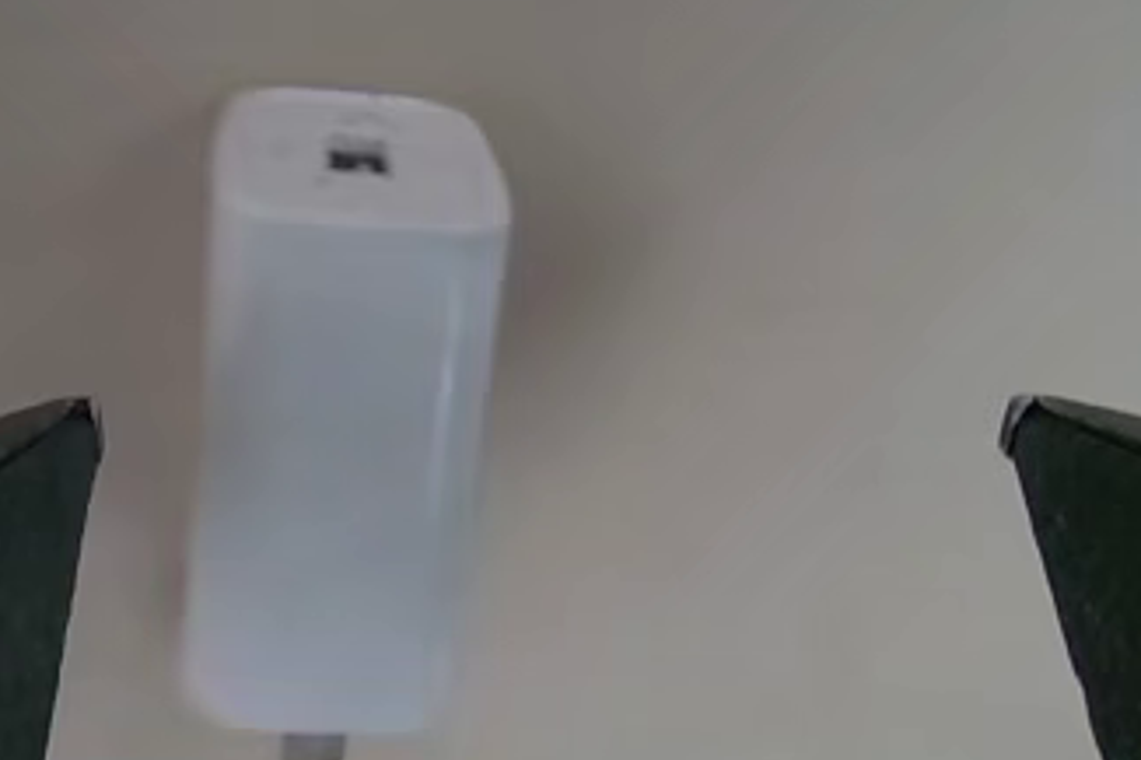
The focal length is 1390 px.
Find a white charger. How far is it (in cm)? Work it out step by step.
Location: (337, 415)
Edges: (205, 419), (481, 435)
Size in the image = sqrt((481 - 205)^2 + (435 - 419)^2) = 276 px
True size ≈ 2.2 cm
Distance = focal length * true size / size in the image = 1390 * 2.2 / 276 = 11.1 cm
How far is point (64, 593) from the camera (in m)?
0.09
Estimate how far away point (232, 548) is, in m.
0.11
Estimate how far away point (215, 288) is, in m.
0.11
